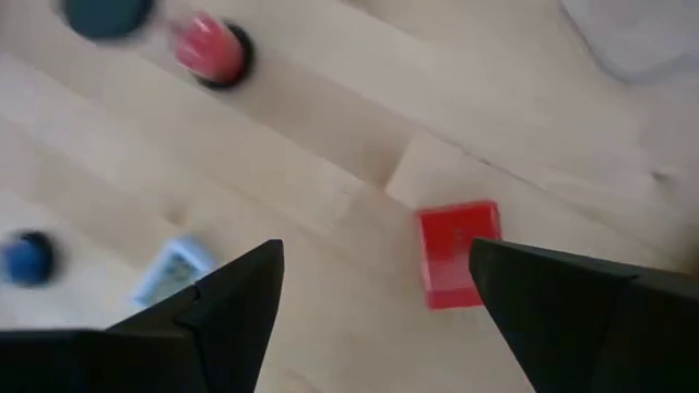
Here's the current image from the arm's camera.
**What's the z-distance of the surface at (386, 316) from the camera in cm? Just the number.**
23.1

**What's the camera depth reading for the surface at (588, 254) in cm? Just the number.**
20.5

**What's the camera depth reading for the surface at (62, 230) in cm? Just the number.**
27.8

**Let me check the distance from the surface at (386, 316) to the surface at (339, 158). In cm, please. Just the number.**
10.7

**Give the depth of the surface at (628, 76) relative to the camera. In cm, please. Just the number.**
19.4

**Give the 3D distance separating the surface at (588, 254) and the surface at (62, 230). In cm, please. Just the number.**
37.2

**What's the camera's distance to the surface at (222, 295) in cm? Just the number.**
6.9

**Which is the far one, the surface at (32, 110) or the surface at (339, 158)?**
surface at (32, 110)

